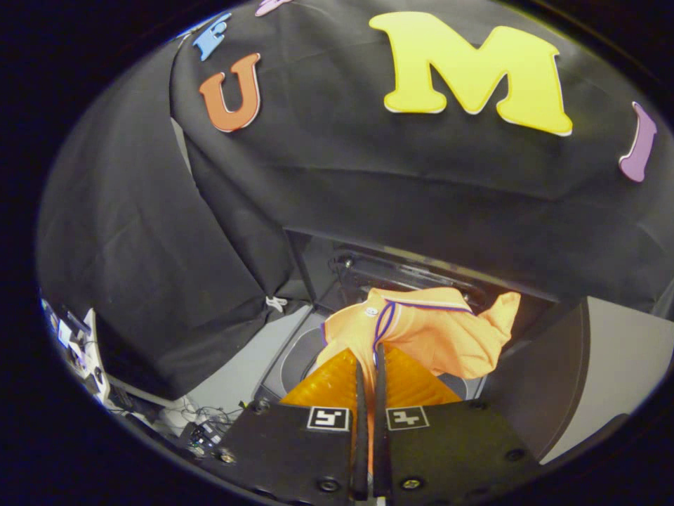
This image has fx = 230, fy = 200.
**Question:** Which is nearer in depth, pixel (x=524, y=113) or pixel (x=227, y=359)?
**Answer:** Pixel (x=524, y=113)

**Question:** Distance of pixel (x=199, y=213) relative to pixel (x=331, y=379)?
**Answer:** 38.1 inches

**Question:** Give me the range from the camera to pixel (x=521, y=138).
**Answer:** 9.9 inches

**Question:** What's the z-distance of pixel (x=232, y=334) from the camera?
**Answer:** 47.6 inches

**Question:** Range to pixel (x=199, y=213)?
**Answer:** 32.1 inches

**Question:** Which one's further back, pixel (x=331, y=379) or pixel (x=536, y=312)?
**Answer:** Pixel (x=536, y=312)

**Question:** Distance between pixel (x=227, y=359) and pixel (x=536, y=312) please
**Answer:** 60.0 inches

